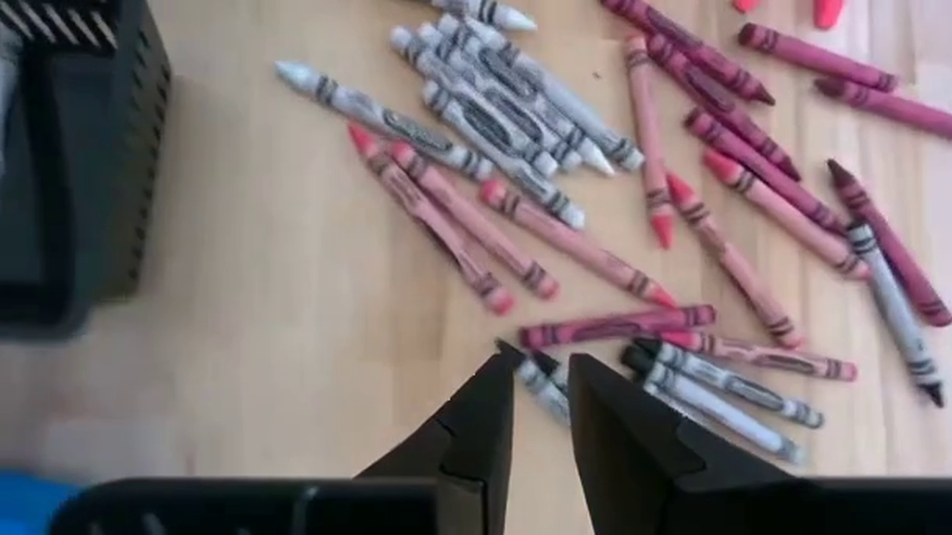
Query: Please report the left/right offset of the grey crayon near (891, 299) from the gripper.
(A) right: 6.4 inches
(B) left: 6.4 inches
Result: A
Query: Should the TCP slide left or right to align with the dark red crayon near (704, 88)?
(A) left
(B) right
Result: B
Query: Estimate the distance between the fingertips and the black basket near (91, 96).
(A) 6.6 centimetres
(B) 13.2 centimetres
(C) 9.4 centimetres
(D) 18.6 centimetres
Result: D
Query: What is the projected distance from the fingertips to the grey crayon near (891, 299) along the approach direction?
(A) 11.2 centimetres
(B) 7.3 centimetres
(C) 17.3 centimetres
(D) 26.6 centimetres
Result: A
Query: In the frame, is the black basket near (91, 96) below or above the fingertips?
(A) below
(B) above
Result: B
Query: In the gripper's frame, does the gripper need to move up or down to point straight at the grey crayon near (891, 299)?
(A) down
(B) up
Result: A
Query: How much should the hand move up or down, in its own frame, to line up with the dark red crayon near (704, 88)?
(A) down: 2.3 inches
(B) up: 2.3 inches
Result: B
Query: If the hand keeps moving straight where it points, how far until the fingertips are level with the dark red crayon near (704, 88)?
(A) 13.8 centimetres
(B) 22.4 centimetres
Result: A
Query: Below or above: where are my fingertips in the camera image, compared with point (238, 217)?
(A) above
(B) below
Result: B
